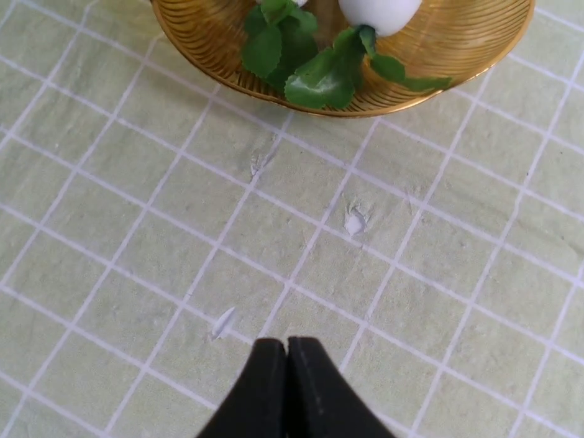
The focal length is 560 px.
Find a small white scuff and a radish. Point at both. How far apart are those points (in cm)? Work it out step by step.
Small white scuff: pixel (223, 322), depth ≈ 31.9 cm
Radish: pixel (387, 19), depth ≈ 33.1 cm
Gap across the image ≈ 20.0 cm
Depth gap = 33.1 − 31.9 = 1.2 cm
Total distance = √(gap across the image² + depth gap²) = √(20.0² + 1.2²) = 20.0 cm
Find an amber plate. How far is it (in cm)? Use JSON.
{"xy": [461, 33], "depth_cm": 35.3}
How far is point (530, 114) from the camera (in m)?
0.353
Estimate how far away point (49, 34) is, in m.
0.359
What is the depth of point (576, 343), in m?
0.318
